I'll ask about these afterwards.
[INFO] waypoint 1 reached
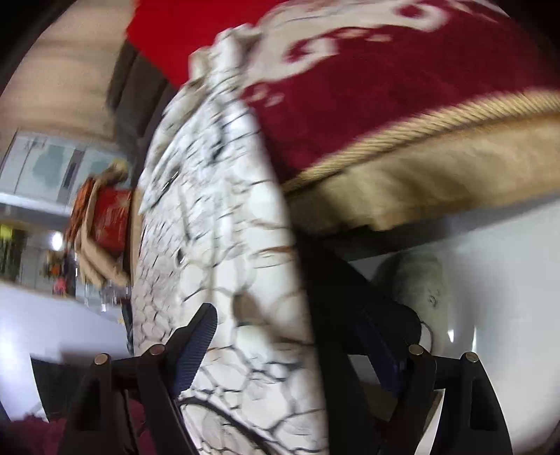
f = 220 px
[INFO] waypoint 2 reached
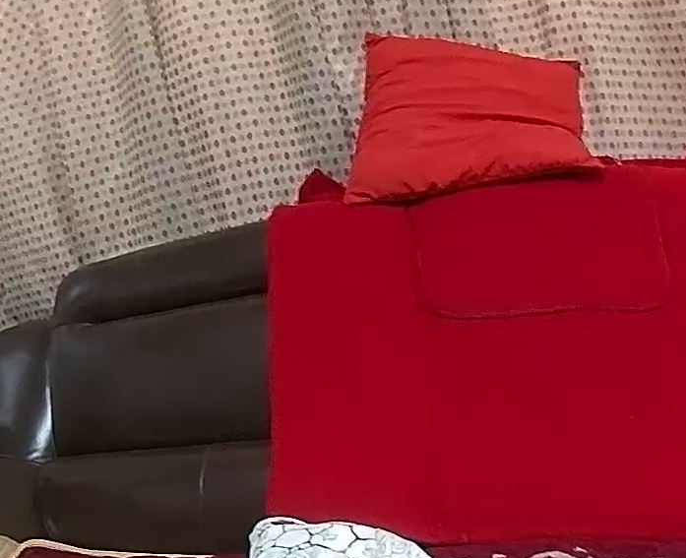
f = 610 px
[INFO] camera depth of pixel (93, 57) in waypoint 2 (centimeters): 117.0
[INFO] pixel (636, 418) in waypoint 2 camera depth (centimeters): 77.9
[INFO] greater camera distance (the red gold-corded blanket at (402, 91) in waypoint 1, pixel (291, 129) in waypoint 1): pixel (291, 129) in waypoint 1
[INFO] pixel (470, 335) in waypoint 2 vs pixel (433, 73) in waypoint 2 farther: pixel (433, 73) in waypoint 2
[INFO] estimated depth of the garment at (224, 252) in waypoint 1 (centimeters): 14.2
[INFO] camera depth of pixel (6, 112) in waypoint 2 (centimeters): 120.8
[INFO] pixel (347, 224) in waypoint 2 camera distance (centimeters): 99.9
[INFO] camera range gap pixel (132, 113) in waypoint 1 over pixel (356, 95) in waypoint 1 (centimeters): 54.6
